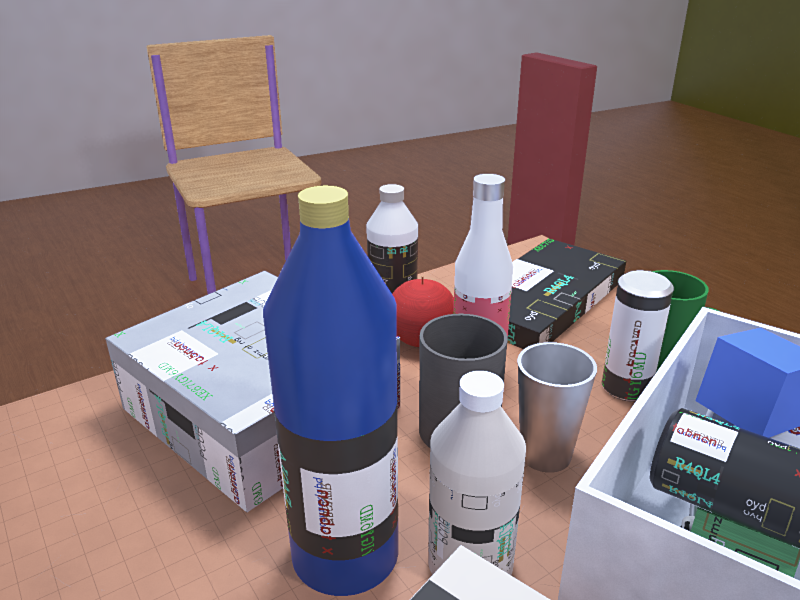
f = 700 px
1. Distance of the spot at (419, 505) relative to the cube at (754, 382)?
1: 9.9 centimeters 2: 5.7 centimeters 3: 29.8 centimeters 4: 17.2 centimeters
3: 29.8 centimeters
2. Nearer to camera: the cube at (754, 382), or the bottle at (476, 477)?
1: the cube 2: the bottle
2: the bottle
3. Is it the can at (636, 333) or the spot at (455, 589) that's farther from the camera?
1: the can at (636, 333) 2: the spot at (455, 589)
1: the can at (636, 333)
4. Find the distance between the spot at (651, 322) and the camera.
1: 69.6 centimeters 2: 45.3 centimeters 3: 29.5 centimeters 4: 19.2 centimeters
1: 69.6 centimeters
